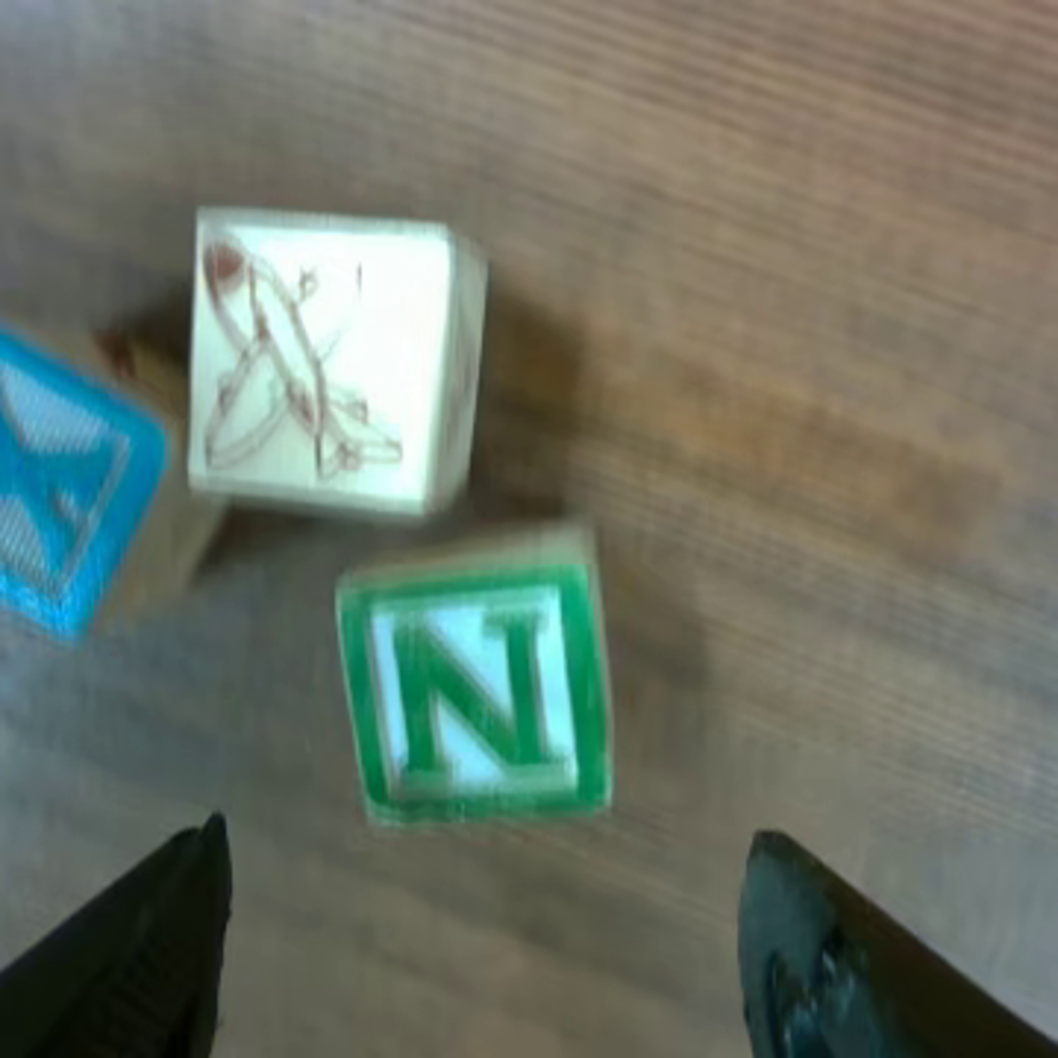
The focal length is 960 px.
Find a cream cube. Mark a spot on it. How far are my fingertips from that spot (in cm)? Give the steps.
Where the fingertips would meet: at (482, 876), depth ~ 9.5 cm
Cream cube: at (339, 298), depth ~ 10.4 cm
Forward = object depth - fingertip depth = 10.4 - 9.5 = 0.9 cm
Right of the fingertips ~ -1.6 cm
Down from the fingertips ~ -6.0 cm
Distance = sqrt(forward**2 + right**2 + down**2) = sqrt(0.9**2 + (-1.6)**2 + (-6.0)**2) = 6.3 cm
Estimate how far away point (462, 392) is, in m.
0.117
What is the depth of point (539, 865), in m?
0.144
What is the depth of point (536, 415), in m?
0.134
